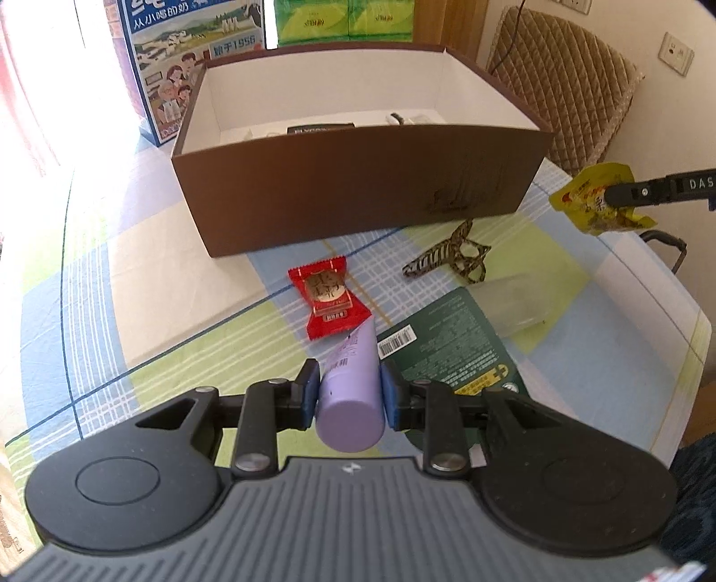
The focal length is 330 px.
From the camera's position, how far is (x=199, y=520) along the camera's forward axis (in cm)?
4.1

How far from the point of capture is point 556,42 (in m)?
0.57

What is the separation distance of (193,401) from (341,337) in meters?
0.18

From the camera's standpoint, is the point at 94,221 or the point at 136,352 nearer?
the point at 136,352

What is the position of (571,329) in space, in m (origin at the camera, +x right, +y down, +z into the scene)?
(0.214, 0.043, 0.272)

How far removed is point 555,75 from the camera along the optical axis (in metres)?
0.63

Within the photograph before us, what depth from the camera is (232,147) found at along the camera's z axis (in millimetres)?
210

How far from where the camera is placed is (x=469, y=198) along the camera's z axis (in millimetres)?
317

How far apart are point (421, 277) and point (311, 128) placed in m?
0.21

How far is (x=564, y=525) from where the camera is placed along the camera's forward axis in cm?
3.6

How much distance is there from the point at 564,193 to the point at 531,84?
741mm

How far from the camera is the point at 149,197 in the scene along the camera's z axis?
0.35 metres

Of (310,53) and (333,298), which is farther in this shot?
(310,53)

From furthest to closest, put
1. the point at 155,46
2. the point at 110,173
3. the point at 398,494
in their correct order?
1. the point at 110,173
2. the point at 155,46
3. the point at 398,494

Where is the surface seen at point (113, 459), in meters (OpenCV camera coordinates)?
(-0.051, 0.037, 0.050)

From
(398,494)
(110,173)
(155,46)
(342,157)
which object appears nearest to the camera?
(398,494)

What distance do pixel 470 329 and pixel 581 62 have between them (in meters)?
0.83

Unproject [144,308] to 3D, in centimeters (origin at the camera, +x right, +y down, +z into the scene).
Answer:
(-19.4, 2.1, 27.0)

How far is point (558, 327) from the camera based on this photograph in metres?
0.27

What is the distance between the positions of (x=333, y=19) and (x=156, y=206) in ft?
1.42

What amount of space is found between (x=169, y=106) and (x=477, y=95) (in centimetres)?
43.0

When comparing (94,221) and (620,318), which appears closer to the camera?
(620,318)

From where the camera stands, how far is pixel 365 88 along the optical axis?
42.8cm
